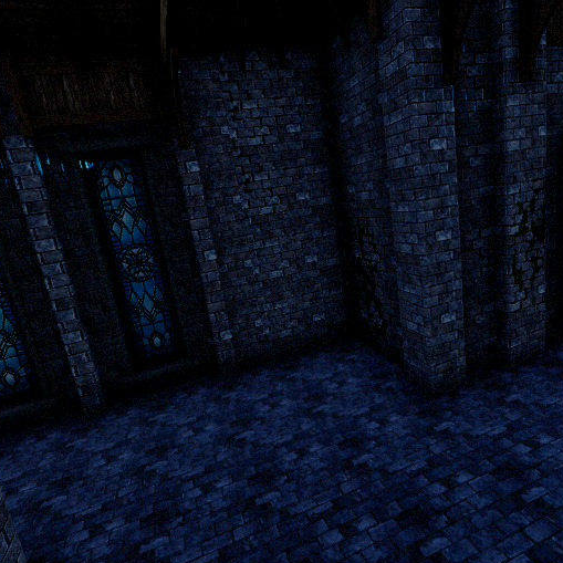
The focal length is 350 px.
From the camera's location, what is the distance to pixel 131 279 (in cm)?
805

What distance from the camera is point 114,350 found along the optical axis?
7982 mm

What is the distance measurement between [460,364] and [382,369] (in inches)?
65.3

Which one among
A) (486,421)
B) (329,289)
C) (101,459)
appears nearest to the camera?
(486,421)

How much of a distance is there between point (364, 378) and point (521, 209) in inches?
174

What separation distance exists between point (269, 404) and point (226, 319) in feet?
7.43

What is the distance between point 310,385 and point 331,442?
1864 mm

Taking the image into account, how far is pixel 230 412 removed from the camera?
7.09 metres

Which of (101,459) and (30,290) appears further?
(30,290)

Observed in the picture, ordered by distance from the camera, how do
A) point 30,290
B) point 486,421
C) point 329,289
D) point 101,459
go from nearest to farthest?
1. point 486,421
2. point 101,459
3. point 30,290
4. point 329,289

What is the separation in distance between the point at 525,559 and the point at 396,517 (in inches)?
51.3

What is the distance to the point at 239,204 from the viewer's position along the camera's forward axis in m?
8.08

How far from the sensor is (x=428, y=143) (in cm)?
559

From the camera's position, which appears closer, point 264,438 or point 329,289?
point 264,438

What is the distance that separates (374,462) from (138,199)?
6.86 metres

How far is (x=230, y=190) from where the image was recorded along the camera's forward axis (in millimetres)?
7968

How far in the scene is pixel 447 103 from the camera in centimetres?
557

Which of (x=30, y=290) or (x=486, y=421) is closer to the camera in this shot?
(x=486, y=421)

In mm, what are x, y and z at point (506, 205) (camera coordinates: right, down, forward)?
(4074, -1388, 6362)

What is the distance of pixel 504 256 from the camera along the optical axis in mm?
6611

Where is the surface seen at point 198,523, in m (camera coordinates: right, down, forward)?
(-1.08, 3.17, 4.71)

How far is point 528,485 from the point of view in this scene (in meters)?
4.49

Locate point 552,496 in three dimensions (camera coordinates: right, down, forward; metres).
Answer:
(3.27, 2.59, 4.30)
